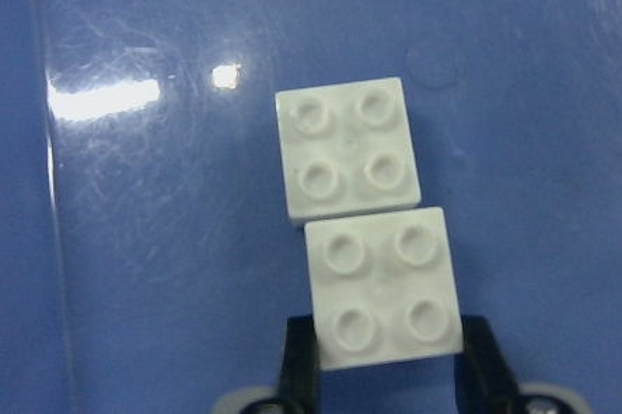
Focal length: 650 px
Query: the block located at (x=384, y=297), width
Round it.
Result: 3 cm
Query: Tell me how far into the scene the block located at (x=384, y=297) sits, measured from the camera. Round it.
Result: 14 cm
